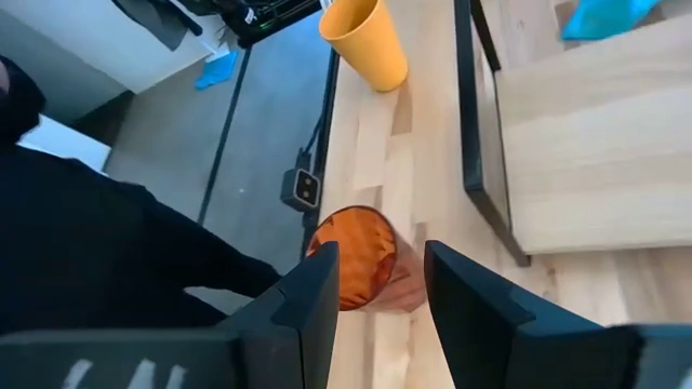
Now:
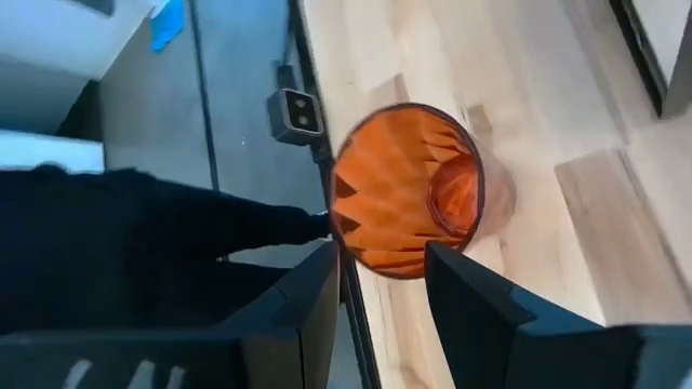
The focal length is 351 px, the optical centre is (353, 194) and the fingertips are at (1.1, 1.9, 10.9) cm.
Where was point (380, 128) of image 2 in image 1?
[351, 216]
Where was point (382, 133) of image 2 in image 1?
[352, 220]
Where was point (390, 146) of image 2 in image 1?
[357, 231]
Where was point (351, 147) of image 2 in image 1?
[331, 223]
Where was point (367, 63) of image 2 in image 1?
[361, 171]
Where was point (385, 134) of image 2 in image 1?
[354, 222]
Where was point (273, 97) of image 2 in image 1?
[290, 171]
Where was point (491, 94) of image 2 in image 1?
[432, 219]
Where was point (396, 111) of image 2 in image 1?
[363, 210]
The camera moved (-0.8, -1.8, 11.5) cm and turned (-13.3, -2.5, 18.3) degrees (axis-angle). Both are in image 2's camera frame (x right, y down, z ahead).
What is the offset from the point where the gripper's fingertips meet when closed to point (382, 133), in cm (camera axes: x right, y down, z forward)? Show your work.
In image 1: (352, 220)
Lens distortion: small, but the point shifts too little to triangulate reliably
Depth by eye ≈ 20.1 cm
Right of the camera = (x - centre x) × depth / focal length = (382 - 353) × 20.1 / 351 = 1.7 cm
Down from the camera = (y - centre y) × depth / focal length = (133 - 194) × 20.1 / 351 = -3.5 cm
Offset = (right, down, depth) - fingertips = (1.7, -3.5, 20.1) - (1.1, 1.9, 10.9) = (0.6, -5.4, 9.2) cm
Between the fingers? no
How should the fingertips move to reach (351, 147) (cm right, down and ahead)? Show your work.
In image 1: (331, 223)
Lens distortion: small
With the camera's turn undone = (331, 223) rotated by (13.3, 2.5, -18.3) degrees = (343, 146)
Disparity in x = 343 - 351 = -8 px, too small to triangulate
Depth by eye ≈ 19.6 cm
Right of the camera = (x - centre x) × depth / focal length = (351 - 353) × 19.6 / 351 = -0.1 cm
Down from the camera = (y - centre y) × depth / focal length = (147 - 194) × 19.6 / 351 = -2.6 cm
Offset = (right, down, depth) - fingertips = (-0.1, -2.6, 19.6) - (1.1, 1.9, 10.9) = (-1.2, -4.5, 8.7) cm
Between the fingers? no
